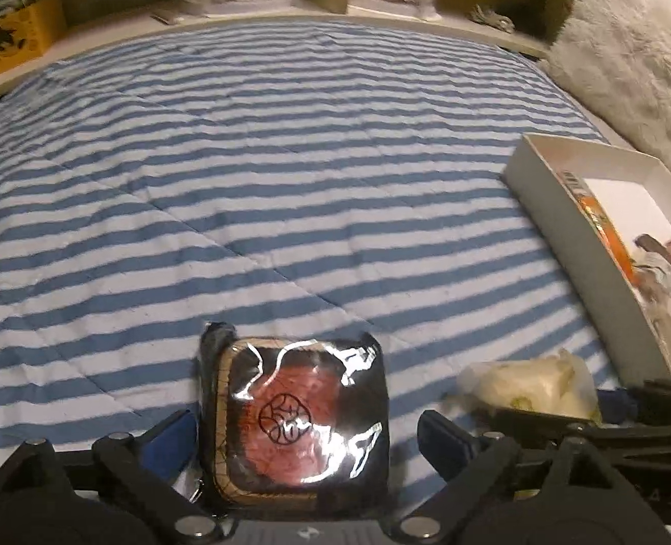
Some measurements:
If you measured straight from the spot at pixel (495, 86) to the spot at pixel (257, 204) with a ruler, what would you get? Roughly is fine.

About 377 mm.

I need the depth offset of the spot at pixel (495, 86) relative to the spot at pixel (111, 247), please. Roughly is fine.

234 mm behind.

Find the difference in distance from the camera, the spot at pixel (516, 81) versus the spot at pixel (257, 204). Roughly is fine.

220 mm, approximately.

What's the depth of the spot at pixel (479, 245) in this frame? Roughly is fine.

It's roughly 256 mm from the lens.

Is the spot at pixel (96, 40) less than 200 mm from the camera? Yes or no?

no

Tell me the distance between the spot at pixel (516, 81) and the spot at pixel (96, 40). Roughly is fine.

572 mm or so.

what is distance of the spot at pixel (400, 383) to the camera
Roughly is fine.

Approximately 180 mm.

